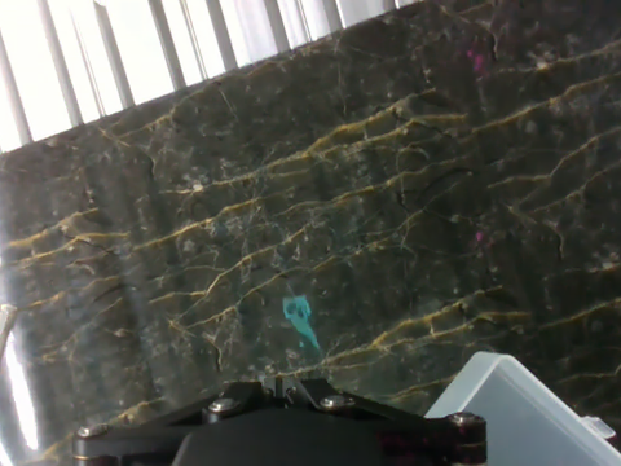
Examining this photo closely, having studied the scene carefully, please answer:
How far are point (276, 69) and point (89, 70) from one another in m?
0.136

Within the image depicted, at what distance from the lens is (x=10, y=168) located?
1.392ft

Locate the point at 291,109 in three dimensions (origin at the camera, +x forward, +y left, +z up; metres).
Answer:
(0.421, 0.014, 0.089)

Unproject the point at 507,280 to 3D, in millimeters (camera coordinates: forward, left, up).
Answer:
(425, -141, -34)

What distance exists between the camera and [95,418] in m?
0.433

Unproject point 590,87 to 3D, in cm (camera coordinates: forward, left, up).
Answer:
(41.8, -19.6, 10.2)

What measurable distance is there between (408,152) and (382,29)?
0.089 meters

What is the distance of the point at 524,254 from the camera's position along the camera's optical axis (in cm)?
42.4

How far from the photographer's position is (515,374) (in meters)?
0.321

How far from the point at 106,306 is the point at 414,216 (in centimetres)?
23.5

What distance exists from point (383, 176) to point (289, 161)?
0.069 meters

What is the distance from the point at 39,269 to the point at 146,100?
14.8cm

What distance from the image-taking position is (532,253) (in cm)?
42.4

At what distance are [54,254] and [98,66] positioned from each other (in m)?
0.141

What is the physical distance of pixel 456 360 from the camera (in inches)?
16.87

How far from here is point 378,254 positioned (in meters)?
0.425

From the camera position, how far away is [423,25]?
0.417 m

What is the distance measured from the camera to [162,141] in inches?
16.64
